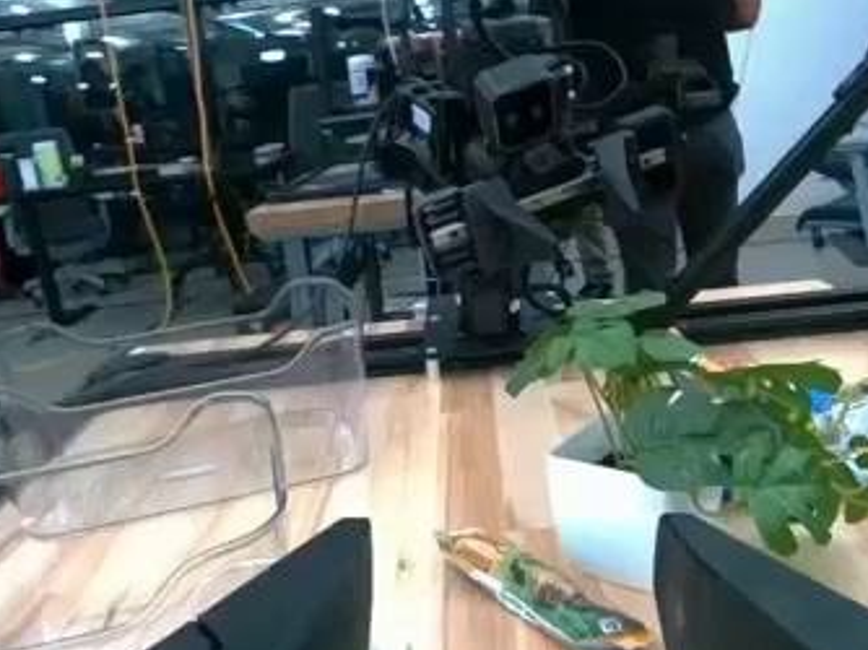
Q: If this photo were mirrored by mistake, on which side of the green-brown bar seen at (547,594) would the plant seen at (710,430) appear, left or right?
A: left
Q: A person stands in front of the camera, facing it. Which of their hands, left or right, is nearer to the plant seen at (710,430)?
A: left
